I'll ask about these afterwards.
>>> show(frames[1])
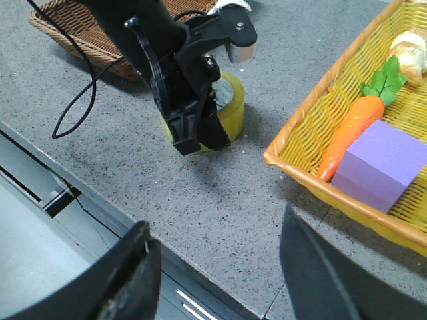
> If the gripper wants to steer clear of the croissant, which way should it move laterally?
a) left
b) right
a)
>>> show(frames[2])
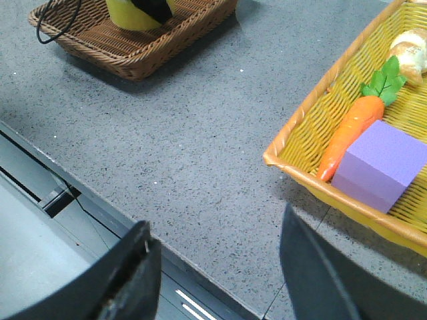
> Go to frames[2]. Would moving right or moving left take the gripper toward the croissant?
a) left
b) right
b)
